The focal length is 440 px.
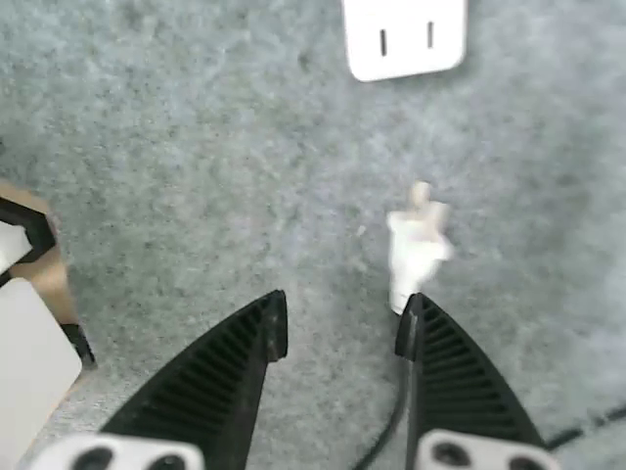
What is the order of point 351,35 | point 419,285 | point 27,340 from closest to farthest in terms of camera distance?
point 351,35, point 27,340, point 419,285

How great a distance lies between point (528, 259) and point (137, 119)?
15.0cm

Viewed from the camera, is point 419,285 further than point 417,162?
Yes

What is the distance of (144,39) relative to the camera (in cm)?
13.7

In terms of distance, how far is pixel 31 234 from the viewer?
165 mm

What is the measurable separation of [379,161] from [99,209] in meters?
0.103

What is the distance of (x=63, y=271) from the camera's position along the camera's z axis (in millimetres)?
173

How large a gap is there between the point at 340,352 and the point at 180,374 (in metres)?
0.107

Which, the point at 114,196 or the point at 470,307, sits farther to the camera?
the point at 470,307

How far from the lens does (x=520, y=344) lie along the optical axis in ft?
0.617

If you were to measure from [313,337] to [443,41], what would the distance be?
0.122 meters

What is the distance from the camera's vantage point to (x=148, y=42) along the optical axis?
13.7 centimetres

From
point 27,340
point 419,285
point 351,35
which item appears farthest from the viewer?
point 419,285

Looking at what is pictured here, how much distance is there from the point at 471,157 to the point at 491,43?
0.036 metres

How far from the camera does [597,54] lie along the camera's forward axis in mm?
136

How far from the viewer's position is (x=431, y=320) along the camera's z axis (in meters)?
0.116

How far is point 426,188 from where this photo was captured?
157mm

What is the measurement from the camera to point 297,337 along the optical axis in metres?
0.187

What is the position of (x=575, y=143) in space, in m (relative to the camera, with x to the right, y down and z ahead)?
(0.085, -0.031, 0.149)

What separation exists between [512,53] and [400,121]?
1.52 inches

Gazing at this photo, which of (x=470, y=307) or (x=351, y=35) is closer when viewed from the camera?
(x=351, y=35)

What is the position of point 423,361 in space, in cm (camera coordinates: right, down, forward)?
(2.3, 2.8, 9.9)

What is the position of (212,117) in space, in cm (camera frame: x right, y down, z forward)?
(-3.6, -3.9, 14.7)
